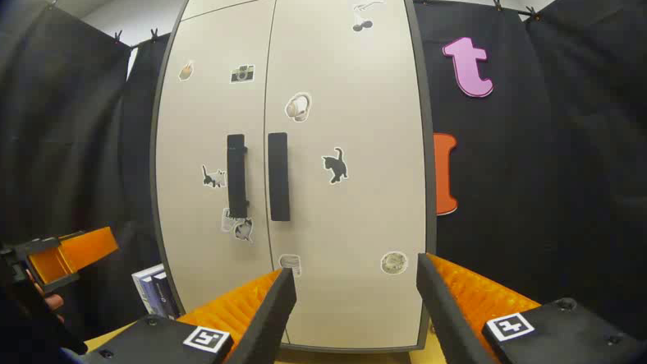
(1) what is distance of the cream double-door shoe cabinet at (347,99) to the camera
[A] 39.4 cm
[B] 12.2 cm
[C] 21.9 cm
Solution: [A]
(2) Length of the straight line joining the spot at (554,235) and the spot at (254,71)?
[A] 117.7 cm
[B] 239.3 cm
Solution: [A]
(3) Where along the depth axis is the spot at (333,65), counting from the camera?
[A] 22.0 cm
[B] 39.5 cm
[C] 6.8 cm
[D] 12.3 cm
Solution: [B]
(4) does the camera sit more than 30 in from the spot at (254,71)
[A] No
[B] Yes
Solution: [A]
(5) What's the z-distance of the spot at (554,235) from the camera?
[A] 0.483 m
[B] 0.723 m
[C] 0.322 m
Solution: [B]
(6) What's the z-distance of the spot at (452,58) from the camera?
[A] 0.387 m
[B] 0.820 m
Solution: [B]
